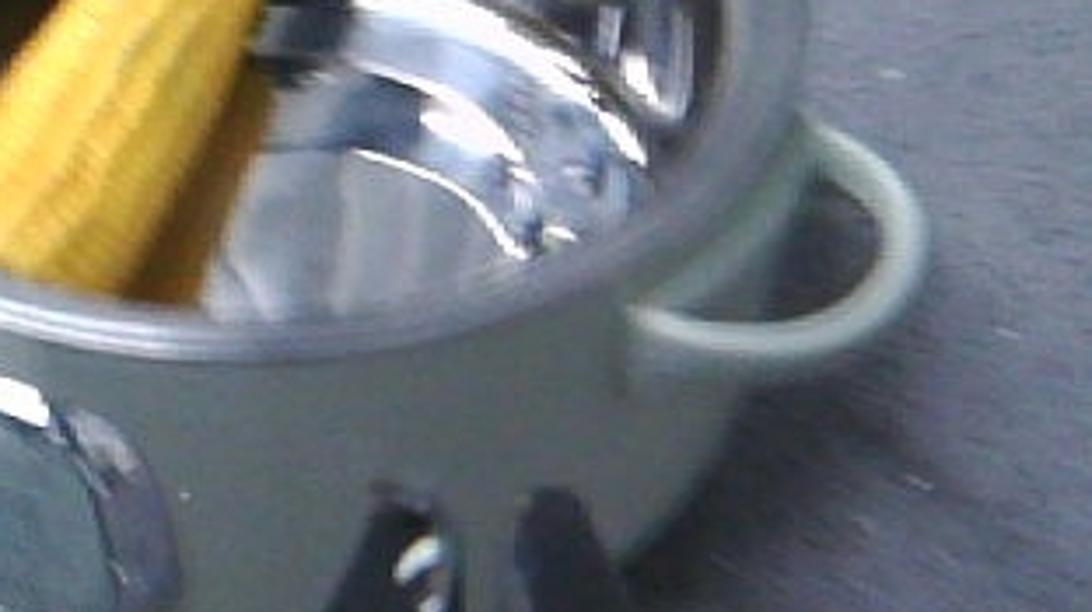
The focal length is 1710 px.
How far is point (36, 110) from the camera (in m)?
0.396
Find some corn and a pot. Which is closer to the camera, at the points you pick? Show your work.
Corn: pixel (57, 176), depth ≈ 38.3 cm
Pot: pixel (540, 152), depth ≈ 46.4 cm
Comparison: 38.3 < 46.4
Closer to the camera: corn
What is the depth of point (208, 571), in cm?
33.3
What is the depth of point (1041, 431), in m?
0.460
